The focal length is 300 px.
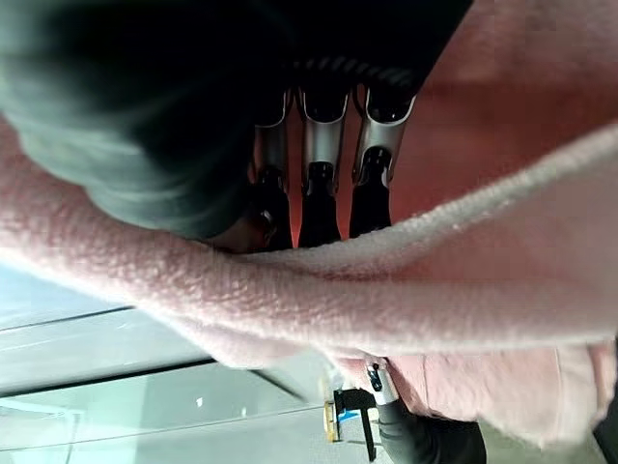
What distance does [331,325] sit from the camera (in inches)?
3.40

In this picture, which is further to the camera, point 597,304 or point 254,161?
point 597,304

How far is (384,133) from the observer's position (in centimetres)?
10.4

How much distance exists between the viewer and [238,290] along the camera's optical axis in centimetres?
8.3

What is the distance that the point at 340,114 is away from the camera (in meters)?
0.099

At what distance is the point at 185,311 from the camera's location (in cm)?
8.5

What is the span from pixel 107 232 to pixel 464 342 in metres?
0.110

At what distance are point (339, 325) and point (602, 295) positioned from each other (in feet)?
0.410

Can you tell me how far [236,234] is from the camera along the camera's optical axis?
8.2cm

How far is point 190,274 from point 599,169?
0.173 meters

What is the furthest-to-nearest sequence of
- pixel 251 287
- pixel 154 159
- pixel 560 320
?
1. pixel 560 320
2. pixel 251 287
3. pixel 154 159

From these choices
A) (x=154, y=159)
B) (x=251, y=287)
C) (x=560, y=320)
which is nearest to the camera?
(x=154, y=159)

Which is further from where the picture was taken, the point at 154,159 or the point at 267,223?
the point at 267,223

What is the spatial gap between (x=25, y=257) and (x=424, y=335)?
0.373 ft

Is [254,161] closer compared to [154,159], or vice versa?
[154,159]

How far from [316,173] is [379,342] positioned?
0.197ft

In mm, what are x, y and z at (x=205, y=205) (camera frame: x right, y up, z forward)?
(-20, 9, 67)

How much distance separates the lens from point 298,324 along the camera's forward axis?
0.086m

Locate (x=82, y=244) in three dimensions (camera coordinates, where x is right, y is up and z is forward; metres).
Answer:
(-0.058, 0.001, 0.083)

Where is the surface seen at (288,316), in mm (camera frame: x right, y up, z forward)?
(-2, -20, 85)

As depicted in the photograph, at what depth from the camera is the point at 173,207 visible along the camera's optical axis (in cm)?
6.4

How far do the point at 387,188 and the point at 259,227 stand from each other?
5.0 centimetres

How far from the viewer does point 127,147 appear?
48mm
